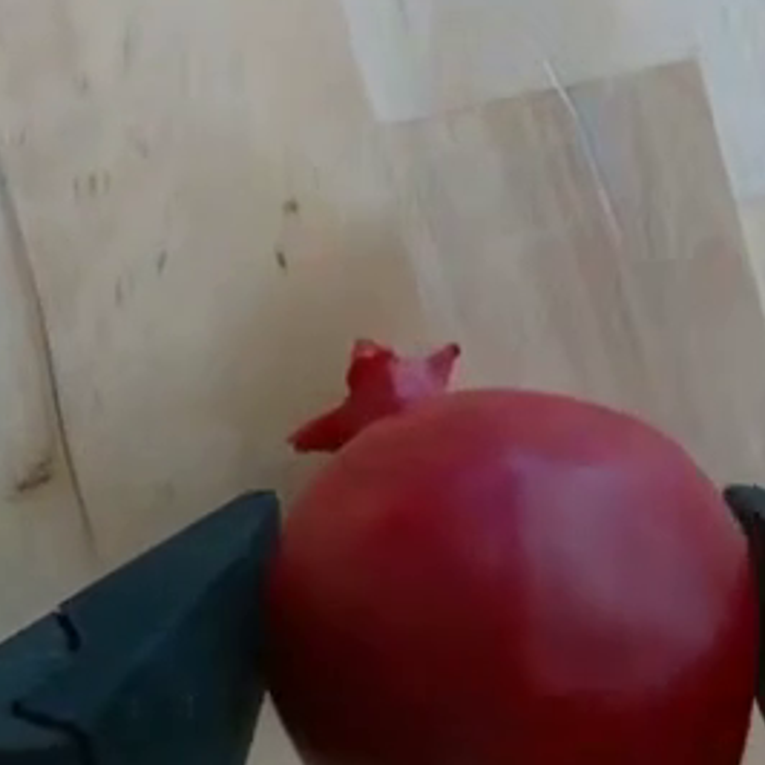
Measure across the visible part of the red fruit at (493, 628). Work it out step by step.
Physical span ≈ 4.5 cm
Edge pixels: (283, 548), (745, 724)
Apparent span = sqrt((745 - 283)^2 + (724 - 548)^2) = 494 px
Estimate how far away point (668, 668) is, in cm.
7.8
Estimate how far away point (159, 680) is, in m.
0.07
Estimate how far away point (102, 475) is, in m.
0.11
